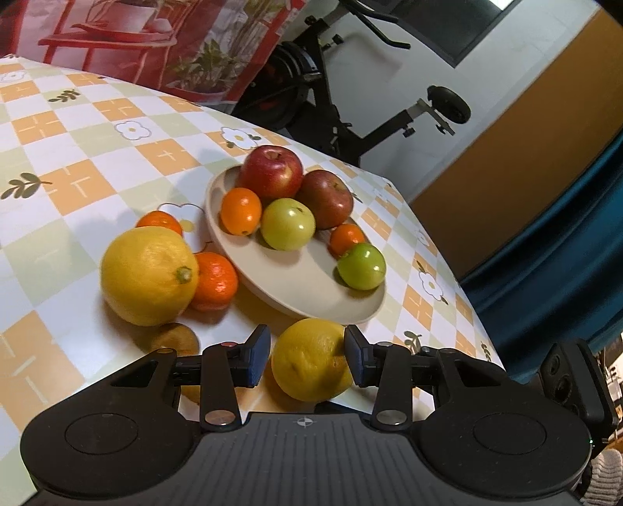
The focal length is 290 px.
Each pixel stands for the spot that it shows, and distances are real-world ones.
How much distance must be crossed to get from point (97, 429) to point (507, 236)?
988 mm

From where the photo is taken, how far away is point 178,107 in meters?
0.330

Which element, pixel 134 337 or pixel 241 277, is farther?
pixel 241 277

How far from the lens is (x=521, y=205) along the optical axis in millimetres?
710

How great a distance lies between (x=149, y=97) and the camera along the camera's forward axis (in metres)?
0.305

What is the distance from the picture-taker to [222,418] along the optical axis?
0.196ft

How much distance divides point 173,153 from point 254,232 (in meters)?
0.125

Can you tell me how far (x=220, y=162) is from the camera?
0.300 metres

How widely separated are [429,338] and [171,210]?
310 mm

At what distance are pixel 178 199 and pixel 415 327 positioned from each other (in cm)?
28.6

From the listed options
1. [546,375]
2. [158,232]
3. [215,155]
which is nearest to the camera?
[158,232]

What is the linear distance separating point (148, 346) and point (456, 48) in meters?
1.756

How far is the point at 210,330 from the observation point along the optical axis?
17.6 centimetres

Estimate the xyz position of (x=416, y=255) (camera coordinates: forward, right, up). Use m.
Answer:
(0.455, 0.176, 0.008)

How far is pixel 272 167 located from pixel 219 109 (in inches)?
47.15

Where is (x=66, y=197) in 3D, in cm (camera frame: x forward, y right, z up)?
(15.6, -18.0, 4.7)

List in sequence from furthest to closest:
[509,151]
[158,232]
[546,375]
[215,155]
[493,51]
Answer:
[493,51] → [509,151] → [215,155] → [546,375] → [158,232]

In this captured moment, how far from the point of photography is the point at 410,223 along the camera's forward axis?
21.45 inches

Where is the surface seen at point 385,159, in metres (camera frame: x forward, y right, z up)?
(1.452, 0.408, 0.545)

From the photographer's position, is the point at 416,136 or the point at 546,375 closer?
the point at 546,375

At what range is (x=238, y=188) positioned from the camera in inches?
8.90

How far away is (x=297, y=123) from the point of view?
137.4 cm

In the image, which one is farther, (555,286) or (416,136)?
(416,136)
